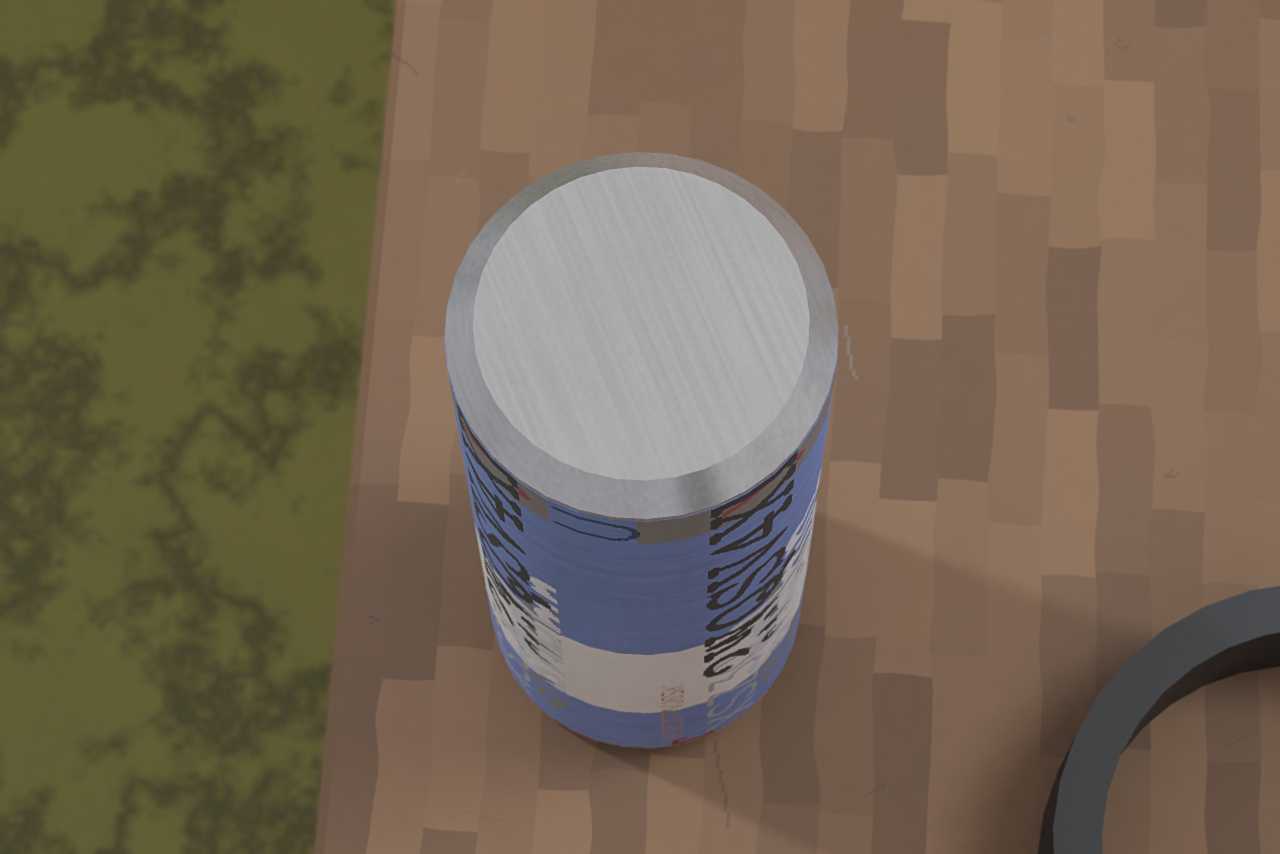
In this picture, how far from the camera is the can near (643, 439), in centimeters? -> 42.1 cm
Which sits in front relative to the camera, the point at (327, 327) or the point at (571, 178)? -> the point at (571, 178)
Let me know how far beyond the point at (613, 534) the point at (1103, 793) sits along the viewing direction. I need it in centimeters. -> 8.8 cm
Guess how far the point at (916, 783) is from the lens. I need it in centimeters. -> 54.2 cm
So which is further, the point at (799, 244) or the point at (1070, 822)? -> the point at (1070, 822)
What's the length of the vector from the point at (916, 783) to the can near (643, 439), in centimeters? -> 14.2 cm
